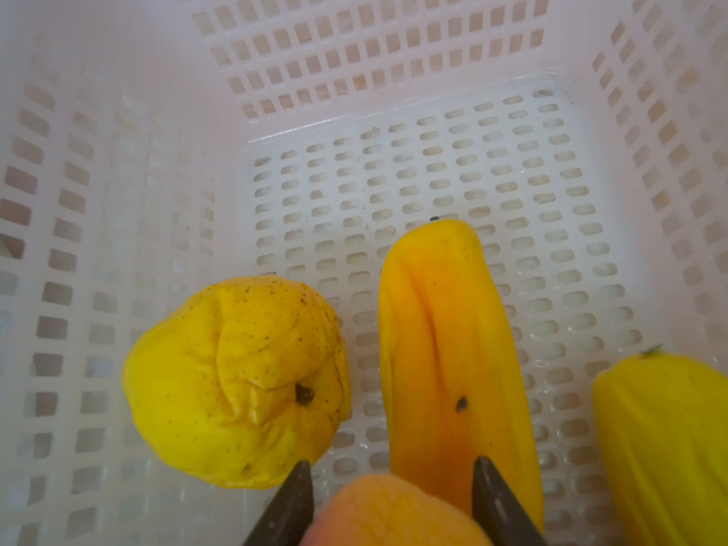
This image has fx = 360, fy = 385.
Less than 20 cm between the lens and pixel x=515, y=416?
yep

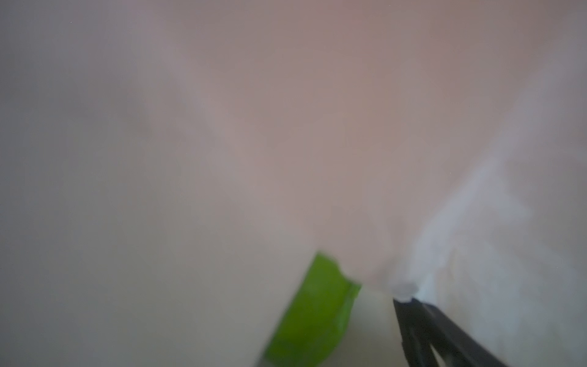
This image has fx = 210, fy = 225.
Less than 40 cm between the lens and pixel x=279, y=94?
yep

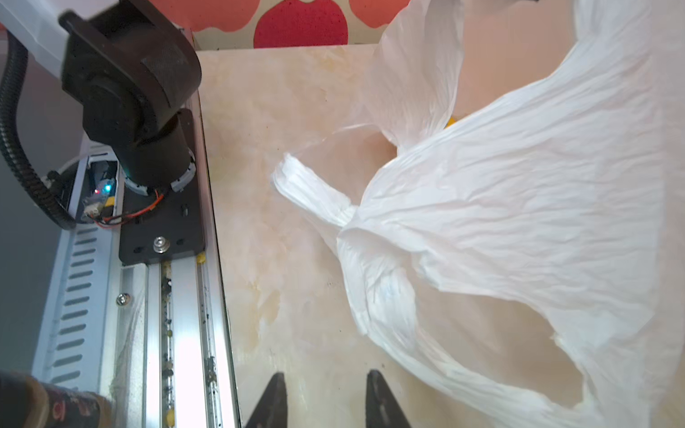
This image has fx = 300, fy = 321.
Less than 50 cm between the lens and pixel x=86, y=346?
yep

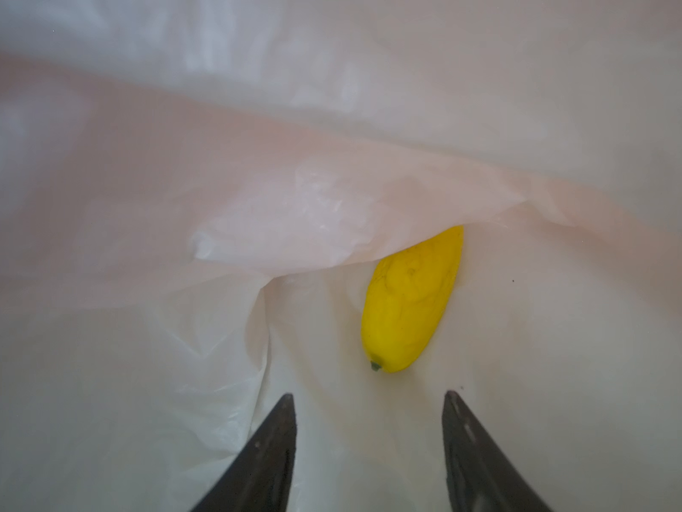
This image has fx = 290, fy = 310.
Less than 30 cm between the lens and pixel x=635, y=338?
yep

